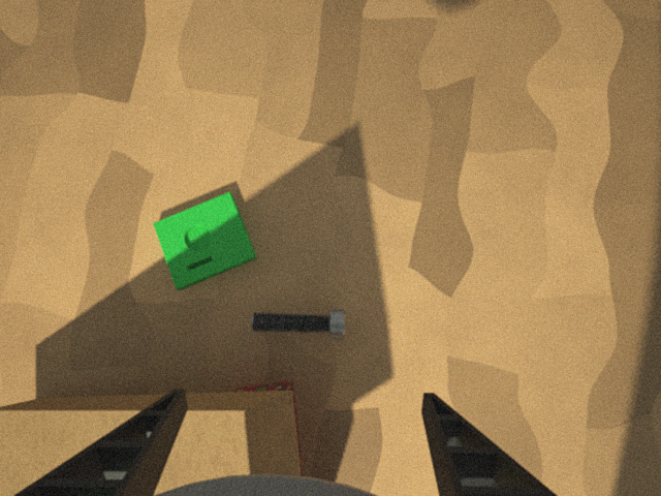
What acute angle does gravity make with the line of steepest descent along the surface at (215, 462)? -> Roughly 63 degrees
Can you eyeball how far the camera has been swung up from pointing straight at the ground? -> Roughly 9 degrees
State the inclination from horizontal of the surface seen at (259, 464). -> Roughly 63 degrees
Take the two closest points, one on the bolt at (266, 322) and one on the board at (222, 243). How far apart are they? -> Roughly 43 millimeters
